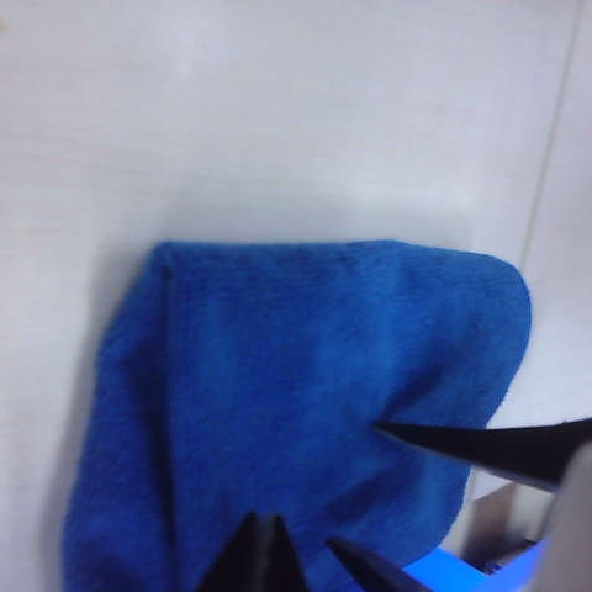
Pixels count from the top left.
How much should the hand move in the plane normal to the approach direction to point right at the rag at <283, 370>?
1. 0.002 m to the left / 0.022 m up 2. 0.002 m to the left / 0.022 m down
2
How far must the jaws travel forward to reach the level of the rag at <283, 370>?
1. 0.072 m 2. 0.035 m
1
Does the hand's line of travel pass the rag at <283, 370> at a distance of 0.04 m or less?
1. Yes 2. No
1
